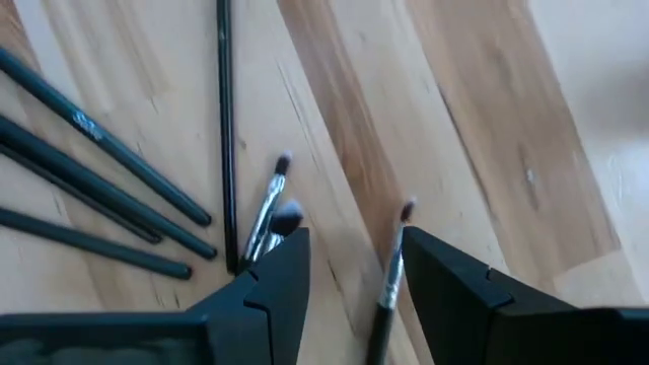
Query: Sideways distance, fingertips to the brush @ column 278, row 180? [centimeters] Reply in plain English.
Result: Measured left/right from the fingertips, the brush @ column 278, row 180 sits 2.9 centimeters to the left.
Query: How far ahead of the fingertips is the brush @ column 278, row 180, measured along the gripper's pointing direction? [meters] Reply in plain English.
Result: Only counting the approach direction, the brush @ column 278, row 180 is forward of the fingertip plane by 0.014 meters.
